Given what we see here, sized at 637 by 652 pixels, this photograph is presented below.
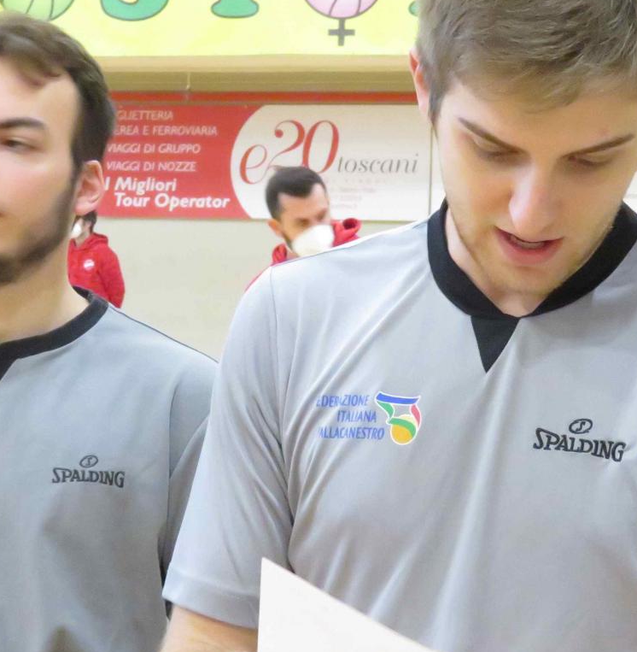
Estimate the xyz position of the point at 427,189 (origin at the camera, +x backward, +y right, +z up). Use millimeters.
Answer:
(-12412, 896, 1123)

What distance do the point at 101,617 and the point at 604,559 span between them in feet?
2.26

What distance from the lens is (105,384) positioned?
1.74 metres

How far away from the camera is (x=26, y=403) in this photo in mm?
1712

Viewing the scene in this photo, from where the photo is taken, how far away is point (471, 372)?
123 centimetres

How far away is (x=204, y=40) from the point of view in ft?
36.1

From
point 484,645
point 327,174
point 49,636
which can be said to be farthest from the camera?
point 327,174

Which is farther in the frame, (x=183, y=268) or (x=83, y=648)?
(x=183, y=268)

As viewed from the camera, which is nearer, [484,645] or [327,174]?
[484,645]

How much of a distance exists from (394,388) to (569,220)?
0.20m

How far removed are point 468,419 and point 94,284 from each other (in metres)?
6.57

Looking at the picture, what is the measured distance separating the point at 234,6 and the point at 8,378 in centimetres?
949

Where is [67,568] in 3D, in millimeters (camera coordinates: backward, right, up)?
(-1654, -279, -269)

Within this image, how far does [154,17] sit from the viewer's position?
11.0m

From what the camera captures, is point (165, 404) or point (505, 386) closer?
point (505, 386)

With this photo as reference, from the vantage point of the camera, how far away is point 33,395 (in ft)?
5.63

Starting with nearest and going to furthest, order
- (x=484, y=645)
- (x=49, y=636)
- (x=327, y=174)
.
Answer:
(x=484, y=645) → (x=49, y=636) → (x=327, y=174)

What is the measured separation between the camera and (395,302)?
1267 mm

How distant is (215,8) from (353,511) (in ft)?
33.0

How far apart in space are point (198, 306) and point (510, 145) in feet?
39.7

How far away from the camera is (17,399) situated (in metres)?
1.71

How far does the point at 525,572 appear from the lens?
1177 millimetres

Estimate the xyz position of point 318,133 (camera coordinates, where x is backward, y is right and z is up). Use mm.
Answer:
(-12634, -4, 1605)
